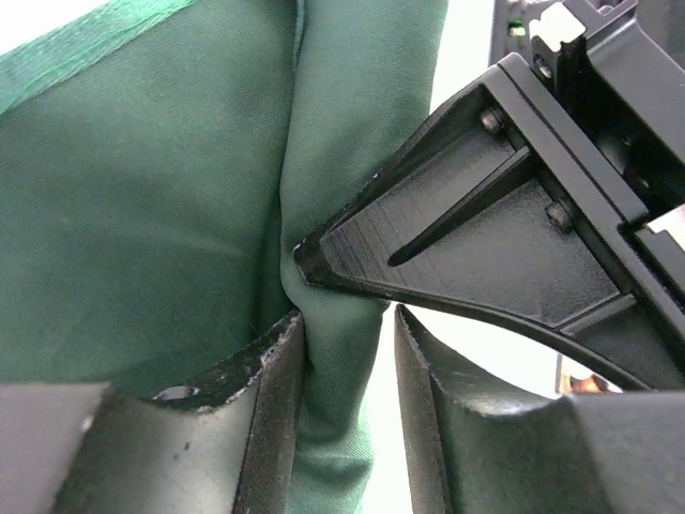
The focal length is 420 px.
[request] how far is the hand from the napkin seen at [139, 214] at the finger tips
(A) 1.7 cm
(B) 2.8 cm
(C) 7.5 cm
(D) 4.5 cm
[reply] C
